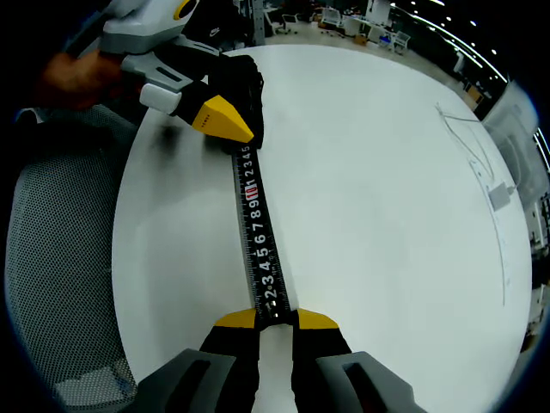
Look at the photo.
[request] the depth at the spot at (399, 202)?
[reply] 15.3 cm
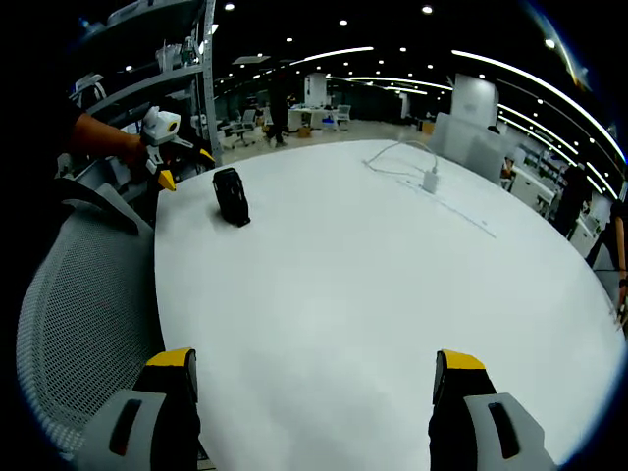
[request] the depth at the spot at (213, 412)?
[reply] 12.5 cm
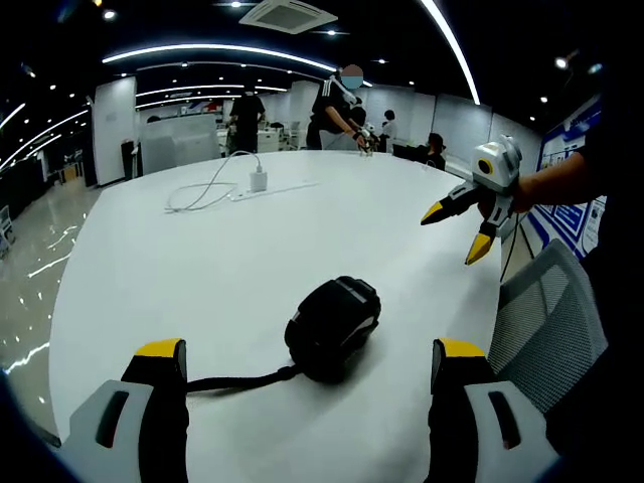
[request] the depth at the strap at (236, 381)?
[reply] 14.5 cm
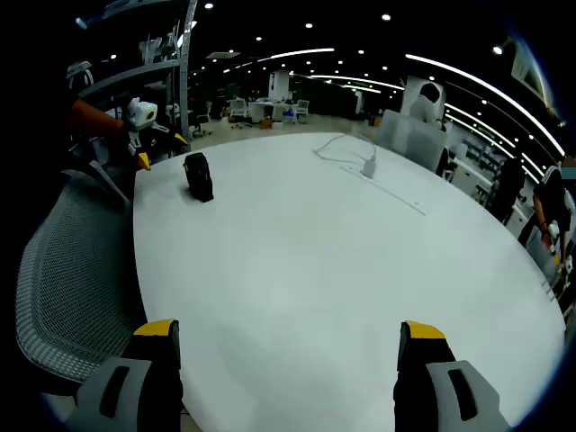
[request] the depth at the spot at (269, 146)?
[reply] 65.3 cm
